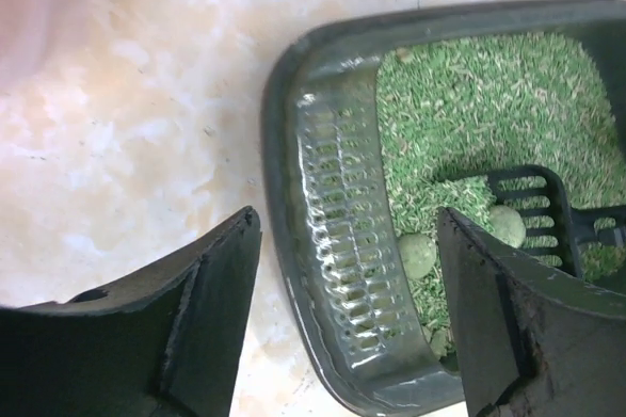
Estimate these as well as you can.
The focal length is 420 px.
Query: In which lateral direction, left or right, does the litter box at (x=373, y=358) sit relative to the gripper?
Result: Right
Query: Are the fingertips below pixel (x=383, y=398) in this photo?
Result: No
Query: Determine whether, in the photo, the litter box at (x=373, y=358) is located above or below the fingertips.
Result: Below
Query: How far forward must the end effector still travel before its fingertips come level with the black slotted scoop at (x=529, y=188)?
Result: 100 millimeters
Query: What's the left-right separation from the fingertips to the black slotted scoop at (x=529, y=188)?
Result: 130 millimeters to the right
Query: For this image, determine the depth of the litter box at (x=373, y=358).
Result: 248 millimeters
